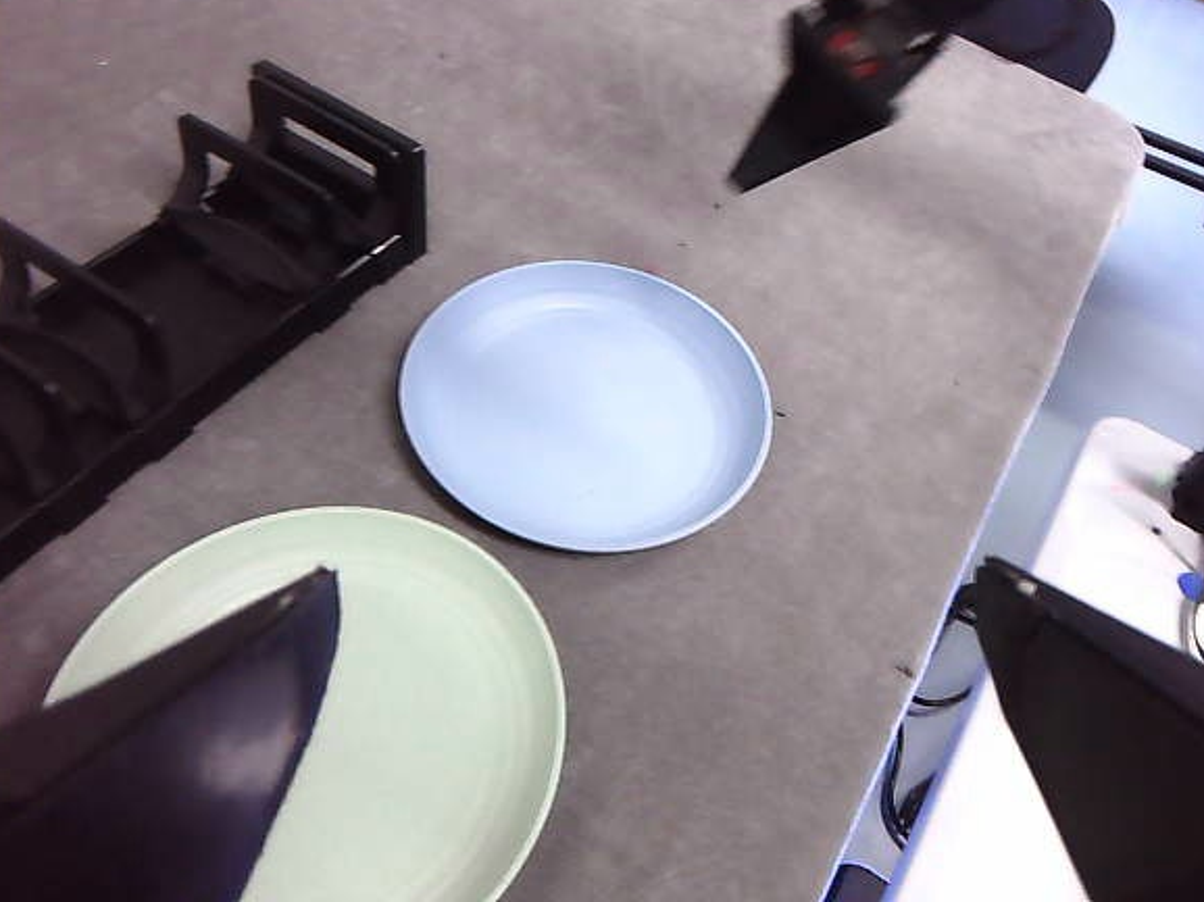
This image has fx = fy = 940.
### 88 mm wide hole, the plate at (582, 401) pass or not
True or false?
false

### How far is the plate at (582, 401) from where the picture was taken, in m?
0.535

